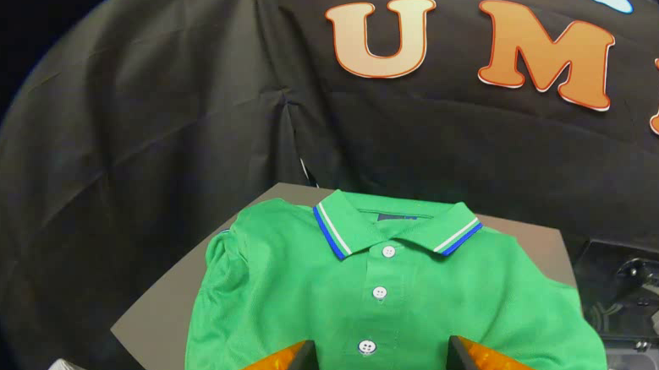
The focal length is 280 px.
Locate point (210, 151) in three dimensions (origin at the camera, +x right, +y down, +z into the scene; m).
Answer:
(-0.381, -0.136, 0.827)

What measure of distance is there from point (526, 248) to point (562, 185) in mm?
600

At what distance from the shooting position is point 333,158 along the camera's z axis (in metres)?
1.043

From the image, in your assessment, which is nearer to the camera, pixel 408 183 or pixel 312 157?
pixel 408 183

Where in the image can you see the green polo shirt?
(386, 329)

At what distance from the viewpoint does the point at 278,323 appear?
152 mm

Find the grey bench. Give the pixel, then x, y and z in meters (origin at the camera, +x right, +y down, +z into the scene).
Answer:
[157,320], at (-0.185, 0.140, 0.210)

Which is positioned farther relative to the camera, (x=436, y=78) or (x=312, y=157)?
(x=312, y=157)

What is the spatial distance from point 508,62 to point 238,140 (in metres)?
0.854

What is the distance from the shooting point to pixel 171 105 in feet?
2.238

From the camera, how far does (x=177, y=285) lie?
257 mm

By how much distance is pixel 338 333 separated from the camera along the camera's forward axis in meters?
0.139

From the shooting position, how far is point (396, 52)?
0.732 metres

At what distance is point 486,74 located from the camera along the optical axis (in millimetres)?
620

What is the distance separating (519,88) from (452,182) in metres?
0.406

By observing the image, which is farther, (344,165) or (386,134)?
(344,165)

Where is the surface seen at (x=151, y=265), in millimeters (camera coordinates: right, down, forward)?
(-568, 241, 701)

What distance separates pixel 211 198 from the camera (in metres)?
0.864

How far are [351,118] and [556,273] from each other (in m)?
0.817
